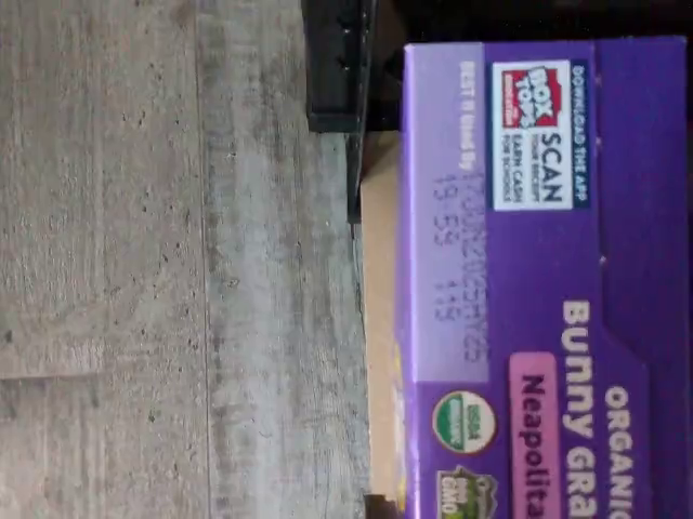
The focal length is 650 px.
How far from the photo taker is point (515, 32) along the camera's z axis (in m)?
0.26

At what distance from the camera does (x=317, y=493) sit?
0.37m

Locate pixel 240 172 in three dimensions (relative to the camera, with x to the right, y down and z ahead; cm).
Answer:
(-6.8, -5.8, 38.5)

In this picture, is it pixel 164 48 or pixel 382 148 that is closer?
pixel 382 148

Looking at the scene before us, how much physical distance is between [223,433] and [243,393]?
0.080 feet

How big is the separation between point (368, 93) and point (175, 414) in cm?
24.3

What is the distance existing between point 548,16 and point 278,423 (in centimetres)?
24.9

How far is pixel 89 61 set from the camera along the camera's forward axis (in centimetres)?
38.7

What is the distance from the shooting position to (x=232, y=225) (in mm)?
382

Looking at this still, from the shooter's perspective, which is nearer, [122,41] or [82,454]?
[82,454]

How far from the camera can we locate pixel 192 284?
1.238 ft

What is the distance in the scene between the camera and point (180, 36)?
1.282 feet

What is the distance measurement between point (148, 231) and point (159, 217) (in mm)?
10

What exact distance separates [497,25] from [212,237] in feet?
0.66

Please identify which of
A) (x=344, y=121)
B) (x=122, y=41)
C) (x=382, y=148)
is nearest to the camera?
(x=382, y=148)

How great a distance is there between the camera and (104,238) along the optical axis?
1.238 ft

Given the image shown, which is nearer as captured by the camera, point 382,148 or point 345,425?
point 382,148

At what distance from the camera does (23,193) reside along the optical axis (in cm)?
37.9

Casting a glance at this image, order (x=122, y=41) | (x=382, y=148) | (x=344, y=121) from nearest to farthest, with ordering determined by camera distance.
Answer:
(x=382, y=148) → (x=344, y=121) → (x=122, y=41)

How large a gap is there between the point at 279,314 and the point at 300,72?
5.71 inches

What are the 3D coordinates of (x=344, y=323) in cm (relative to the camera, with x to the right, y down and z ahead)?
(-0.6, 3.1, 37.9)

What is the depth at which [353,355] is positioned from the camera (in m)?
0.38

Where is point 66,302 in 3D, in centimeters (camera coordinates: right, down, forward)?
(-16.4, 1.8, 37.3)
